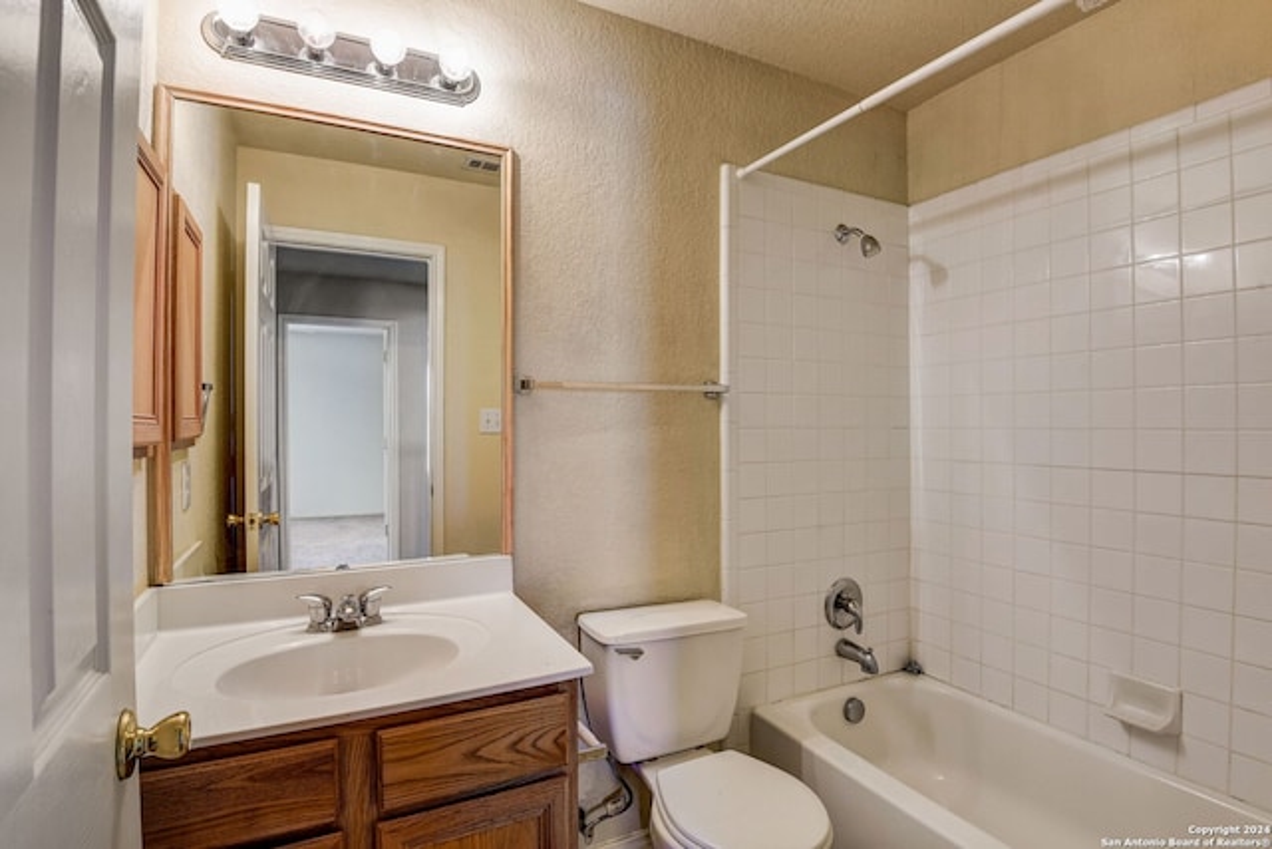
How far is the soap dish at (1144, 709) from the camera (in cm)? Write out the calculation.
Opposite edges: (1108, 695), (1181, 716)
Physical span ~ 19.7 cm
Span in the image = sqrt((1181 - 1108)**2 + (716 - 695)**2) = 76 px
Focal length ~ 660 px
Distance from the camera = focal length * physical span / span in the image = 660 * 19.7 / 76 = 171.1 cm
